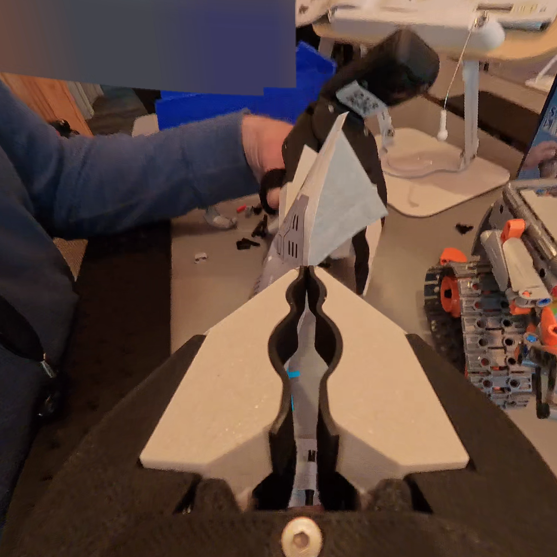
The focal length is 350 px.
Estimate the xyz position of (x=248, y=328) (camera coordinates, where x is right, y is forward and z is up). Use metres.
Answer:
(-0.008, 0.097, -0.014)

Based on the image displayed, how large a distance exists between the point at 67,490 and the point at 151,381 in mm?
26

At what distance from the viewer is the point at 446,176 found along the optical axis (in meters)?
0.46

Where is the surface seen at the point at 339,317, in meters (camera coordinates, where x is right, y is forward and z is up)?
(0.019, 0.100, -0.012)

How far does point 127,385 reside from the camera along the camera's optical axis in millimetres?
273

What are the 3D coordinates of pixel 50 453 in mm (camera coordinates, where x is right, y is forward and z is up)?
(-155, 242, -121)

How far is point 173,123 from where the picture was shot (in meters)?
0.56

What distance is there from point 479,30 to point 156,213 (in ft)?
1.18

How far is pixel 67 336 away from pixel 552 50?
18.51 inches

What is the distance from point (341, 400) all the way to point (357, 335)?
0.02 meters

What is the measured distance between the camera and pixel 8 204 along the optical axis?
28.3 cm

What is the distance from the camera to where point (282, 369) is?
0.08m

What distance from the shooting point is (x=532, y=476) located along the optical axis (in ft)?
0.18

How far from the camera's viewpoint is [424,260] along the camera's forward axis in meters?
0.35

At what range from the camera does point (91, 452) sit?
0.07 m

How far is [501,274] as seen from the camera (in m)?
0.19
